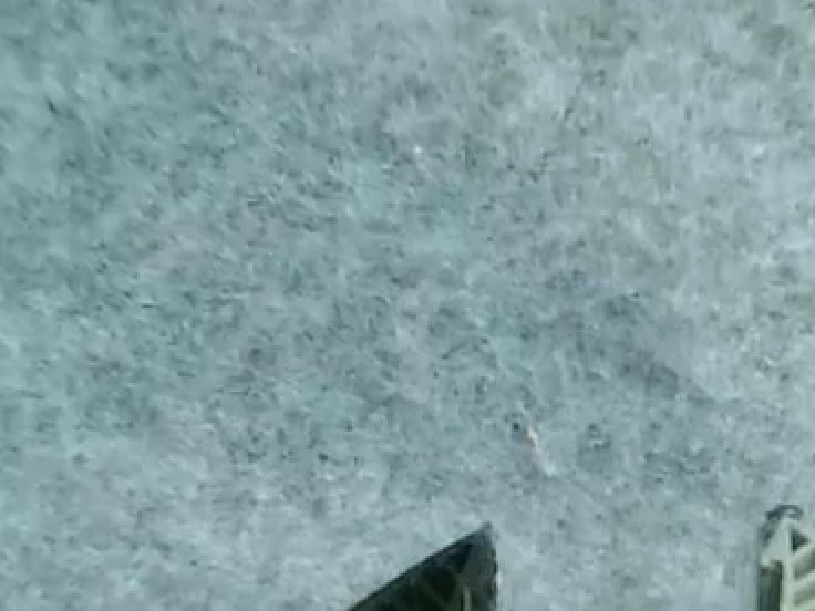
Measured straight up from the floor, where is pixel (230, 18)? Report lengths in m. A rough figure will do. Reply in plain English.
Relative to the floor, the height of pixel (230, 18) is 0.00 m.
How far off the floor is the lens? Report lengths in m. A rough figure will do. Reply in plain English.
The camera is 0.14 m above the floor.
